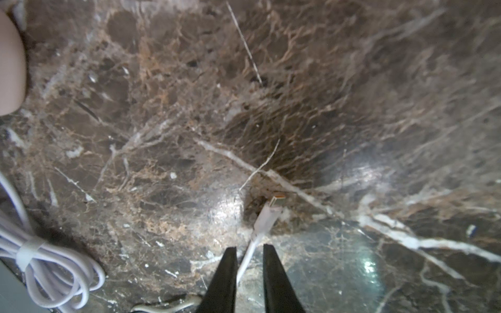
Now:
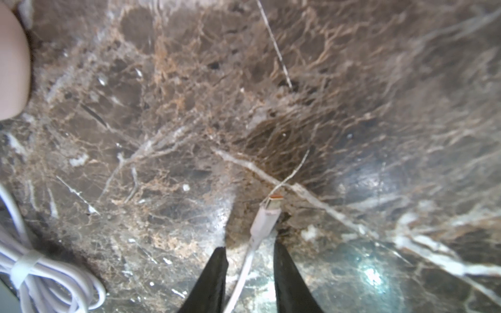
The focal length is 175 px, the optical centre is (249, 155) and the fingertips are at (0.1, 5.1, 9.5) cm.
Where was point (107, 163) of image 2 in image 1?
[100, 154]
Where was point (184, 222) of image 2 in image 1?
[173, 207]
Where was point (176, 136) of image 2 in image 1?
[161, 128]
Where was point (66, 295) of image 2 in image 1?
[68, 277]
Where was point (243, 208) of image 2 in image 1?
[225, 193]
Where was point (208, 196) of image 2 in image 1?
[193, 183]
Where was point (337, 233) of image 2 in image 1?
[308, 214]
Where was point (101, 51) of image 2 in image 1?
[90, 51]
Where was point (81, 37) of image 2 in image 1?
[71, 38]
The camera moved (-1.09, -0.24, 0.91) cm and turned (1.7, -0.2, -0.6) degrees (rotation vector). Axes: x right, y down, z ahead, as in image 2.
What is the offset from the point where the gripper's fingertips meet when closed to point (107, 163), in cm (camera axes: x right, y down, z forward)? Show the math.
In image 1: (100, 154)
Lens distortion: small
Corrected for the turn = (100, 154) rotated by (-1.7, 0.2, 0.6) degrees = (101, 158)
Shift in x = 101 - 107 = -6 px, too small to triangulate
Estimated depth ~ 10.0 cm
Right of the camera = (x - centre x) * depth / focal length = (107 - 249) * 10.0 / 175 = -8.1 cm
Down from the camera = (y - centre y) * depth / focal length = (163 - 155) * 10.0 / 175 = 0.5 cm
From the fingertips = (right, down, depth) - fingertips = (-8.1, 0.5, 10.0) - (0.1, 5.1, 9.5) = (-8.2, -4.6, 0.5) cm
Between the fingers? no
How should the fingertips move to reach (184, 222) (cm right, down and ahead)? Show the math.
In image 1: (173, 207)
Lens distortion: small
Corrected for the turn = (173, 207) rotated by (-1.7, 0.2, 0.6) degrees = (172, 212)
Shift in x = 172 - 184 = -12 px
Pixels from centre = 172 - 249 = -77 px
Depth = (focal length * move right - pixels from centre * move ahead) / shift = (175 * (-1.09) - (-77) * 0.91) / (-12) = (-190.75 - (-70.07)) / (-12) = -120.68 / (-12) = 10.1 cm
Right of the camera ~ -3.7 cm
Down from the camera ~ 3.6 cm
From the fingertips = (right, down, depth) - fingertips = (-3.7, 3.6, 10.1) - (0.1, 5.1, 9.5) = (-3.8, -1.5, 0.6) cm
Between the fingers? maybe
